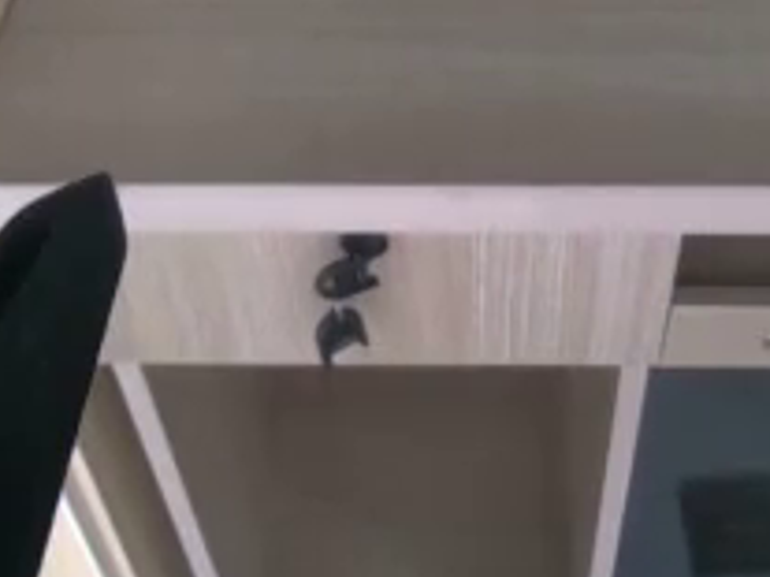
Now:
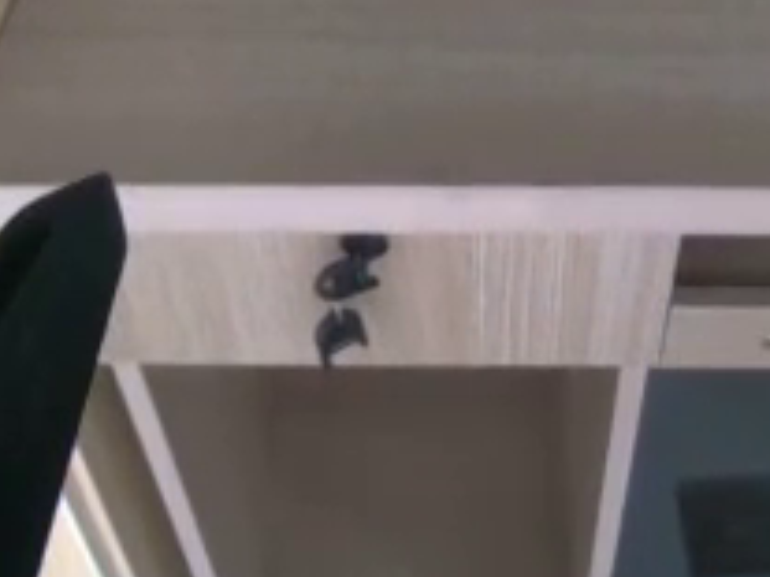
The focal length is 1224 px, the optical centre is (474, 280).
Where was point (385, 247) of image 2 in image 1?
[384, 247]
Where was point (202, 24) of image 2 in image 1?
[202, 23]
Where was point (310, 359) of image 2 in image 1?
[311, 358]
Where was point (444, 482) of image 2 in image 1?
[445, 480]
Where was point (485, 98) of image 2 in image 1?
[485, 98]
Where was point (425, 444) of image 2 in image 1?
[426, 443]
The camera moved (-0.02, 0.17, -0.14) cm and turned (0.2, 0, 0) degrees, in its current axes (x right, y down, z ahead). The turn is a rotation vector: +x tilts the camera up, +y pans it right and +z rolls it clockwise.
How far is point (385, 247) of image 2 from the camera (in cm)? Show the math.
Same point in image 1: (384, 247)
Lens distortion: small
With the camera's turn undone = (384, 247) rotated by (-0.2, 0, 0) degrees = (384, 251)
Shift in y = 251 - 247 = 4 px, too small to triangulate
Depth by eye ~ 55.4 cm
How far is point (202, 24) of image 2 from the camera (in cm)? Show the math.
Same point in image 1: (202, 23)
Lens distortion: small
With the camera's turn undone = (202, 23) rotated by (-0.2, 0, 0) degrees = (202, 27)
Shift in y = 27 - 24 = 3 px, too small to triangulate
Depth by eye ~ 58.4 cm
